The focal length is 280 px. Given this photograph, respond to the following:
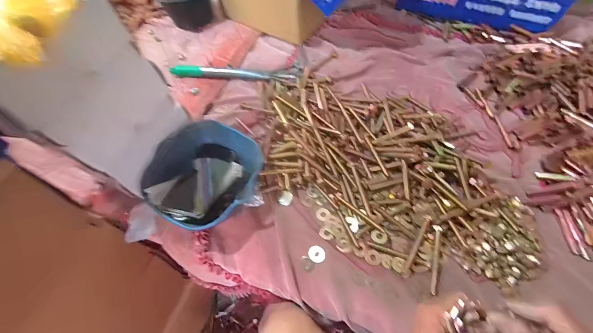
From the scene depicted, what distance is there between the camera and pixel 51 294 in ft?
1.346

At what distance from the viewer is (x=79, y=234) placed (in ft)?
1.483

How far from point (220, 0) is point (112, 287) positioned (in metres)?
0.762

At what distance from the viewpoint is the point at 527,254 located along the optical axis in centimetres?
44.6

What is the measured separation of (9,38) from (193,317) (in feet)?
2.794

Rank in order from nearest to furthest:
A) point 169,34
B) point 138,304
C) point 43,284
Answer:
point 43,284
point 138,304
point 169,34

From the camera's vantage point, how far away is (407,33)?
2.499ft

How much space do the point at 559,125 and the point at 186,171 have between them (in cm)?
75.0

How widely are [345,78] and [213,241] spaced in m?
0.486

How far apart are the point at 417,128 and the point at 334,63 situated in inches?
11.30

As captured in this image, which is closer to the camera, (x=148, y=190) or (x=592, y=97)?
(x=148, y=190)

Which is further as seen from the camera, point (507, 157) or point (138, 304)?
point (138, 304)

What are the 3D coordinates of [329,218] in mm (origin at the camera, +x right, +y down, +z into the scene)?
(59, 92, 491)

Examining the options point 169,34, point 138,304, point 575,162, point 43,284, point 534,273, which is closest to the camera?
point 43,284

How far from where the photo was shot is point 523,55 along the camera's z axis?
0.652m

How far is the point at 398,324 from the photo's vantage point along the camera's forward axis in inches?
16.46

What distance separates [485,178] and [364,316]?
0.345 meters

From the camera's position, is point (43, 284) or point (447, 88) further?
point (447, 88)

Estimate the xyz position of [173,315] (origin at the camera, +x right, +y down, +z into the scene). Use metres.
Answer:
(-0.316, 0.383, 0.713)

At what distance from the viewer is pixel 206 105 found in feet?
2.126

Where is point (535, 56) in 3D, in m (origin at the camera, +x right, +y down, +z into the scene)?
(0.554, -0.256, 0.641)

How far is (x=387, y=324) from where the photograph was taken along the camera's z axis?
0.422 meters

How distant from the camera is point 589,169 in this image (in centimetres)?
49.8
